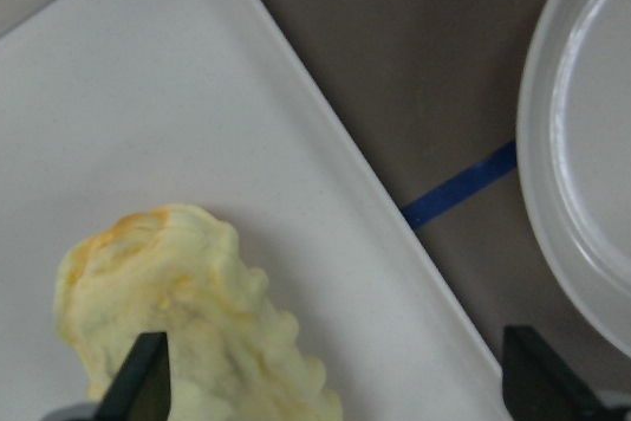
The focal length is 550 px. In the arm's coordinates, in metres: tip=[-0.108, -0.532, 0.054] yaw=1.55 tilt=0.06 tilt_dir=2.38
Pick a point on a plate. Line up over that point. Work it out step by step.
Plate: at (592, 112)
Where the gripper would land: (318, 284)
Offset right in the image ≈ 0.102 m
Offset up in the image ≈ 0.064 m
Image right, in the arm's axes = (cos(yaw), sin(yaw)) = (cos(1.55), sin(1.55)) = (0.021, 1.000)
Image up, in the arm's axes = (-sin(yaw), cos(yaw)) = (-1.000, 0.021)
Move = offset right × image right + offset up × image up = 0.102 × (0.021, 1.000) + 0.064 × (-1.000, 0.021) = (-0.062, 0.103) m
New position = tip + move = (-0.108, -0.532) + (-0.062, 0.103) = (-0.170, -0.429) m
Length of the move = √((-0.062)² + 0.103²) = 0.120 m
Lined up before moving (within 0.02 m)? 0.120 ≥ 0.02, so no
